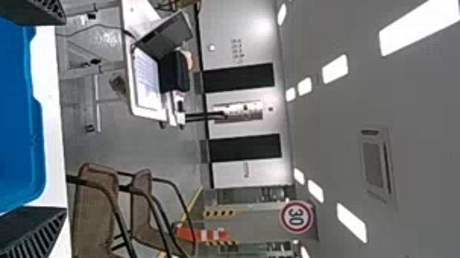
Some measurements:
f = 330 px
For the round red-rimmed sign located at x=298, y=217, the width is 461 millimetres.
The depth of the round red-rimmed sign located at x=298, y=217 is 4753 millimetres.
